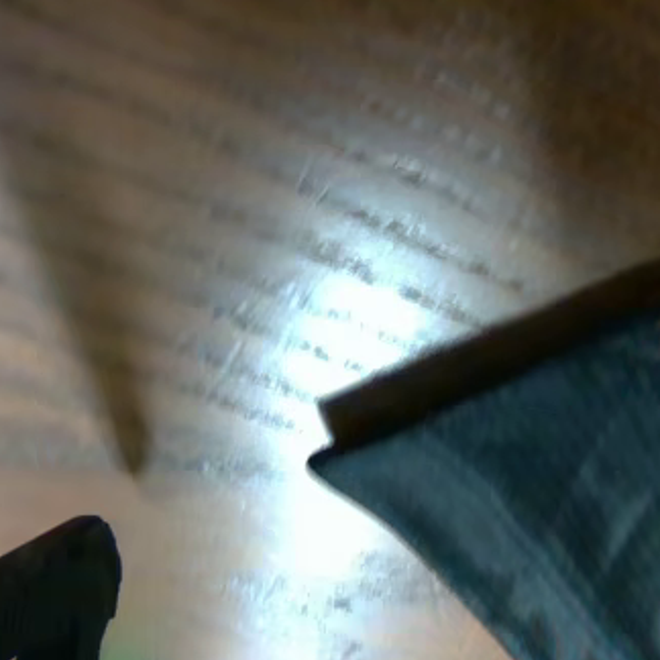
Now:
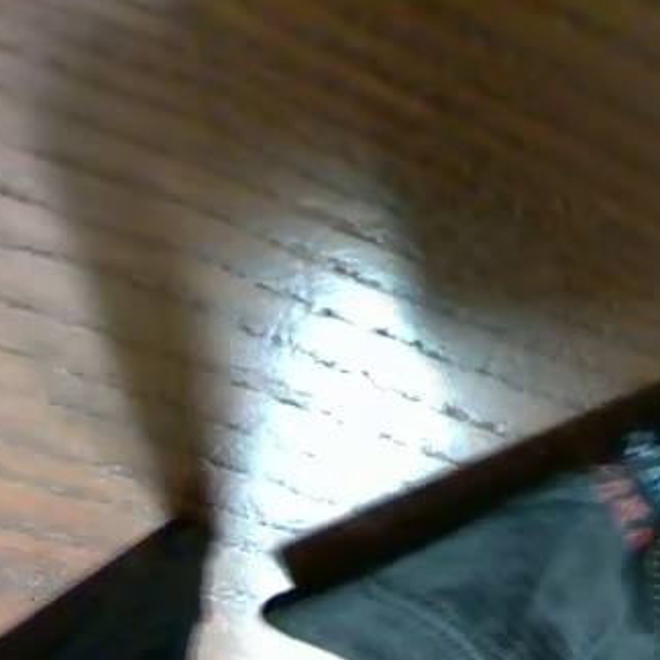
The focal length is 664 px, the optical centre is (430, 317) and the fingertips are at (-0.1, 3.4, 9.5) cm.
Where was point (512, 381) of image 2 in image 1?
[542, 236]
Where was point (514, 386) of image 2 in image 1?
[543, 241]
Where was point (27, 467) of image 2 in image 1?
[48, 326]
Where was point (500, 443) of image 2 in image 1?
[527, 304]
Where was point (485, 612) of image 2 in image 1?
[528, 477]
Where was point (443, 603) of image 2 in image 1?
[483, 465]
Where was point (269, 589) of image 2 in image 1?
[308, 447]
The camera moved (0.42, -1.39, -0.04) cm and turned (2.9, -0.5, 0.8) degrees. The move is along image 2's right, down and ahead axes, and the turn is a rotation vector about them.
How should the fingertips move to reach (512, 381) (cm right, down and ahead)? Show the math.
Same point in image 1: (542, 236)
Lens distortion: small
With the camera's turn undone = (542, 236) rotated by (-2.9, 0.5, -0.8) degrees = (546, 268)
Disparity in y = 268 - 381 = -113 px
Pixels from centre = 268 - 317 = -49 px
Depth = (focal length * move down - pixels from centre * move ahead) / disparity = (664 * (-1.39) - (-49) * (-0.04)) / (-113) = (-922.96 - 1.96) / (-113) = -924.92 / (-113) = 8.2 cm
Right of the camera = (x - centre x) * depth / focal length = (512 - 430) * 8.2 / 664 = 1.0 cm
Down from the camera = (y - centre y) * depth / focal length = (381 - 317) * 8.2 / 664 = 0.8 cm
From the fingertips = (right, down, depth) - fingertips = (1.0, 0.8, 8.2) - (-0.1, 3.4, 9.5) = (1.1, -2.6, -1.3) cm
Would the fingertips close on that exact spot? no
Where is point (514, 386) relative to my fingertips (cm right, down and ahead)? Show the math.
Same point in image 1: (543, 241)
Lens distortion: small
With the camera's turn undone = (543, 241) rotated by (-2.9, 0.5, -0.8) degrees = (548, 273)
Disparity in y = 273 - 386 = -113 px
Pixels from centre = 273 - 317 = -44 px
Depth = (focal length * move down - pixels from centre * move ahead) / disparity = (664 * (-1.39) - (-44) * (-0.04)) / (-113) = (-922.96 - 1.76) / (-113) = -924.72 / (-113) = 8.2 cm
Right of the camera = (x - centre x) * depth / focal length = (514 - 430) * 8.2 / 664 = 1.0 cm
Down from the camera = (y - centre y) * depth / focal length = (386 - 317) * 8.2 / 664 = 0.9 cm
From the fingertips = (right, down, depth) - fingertips = (1.0, 0.9, 8.2) - (-0.1, 3.4, 9.5) = (1.1, -2.5, -1.3) cm
Would the fingertips close on that exact spot? no
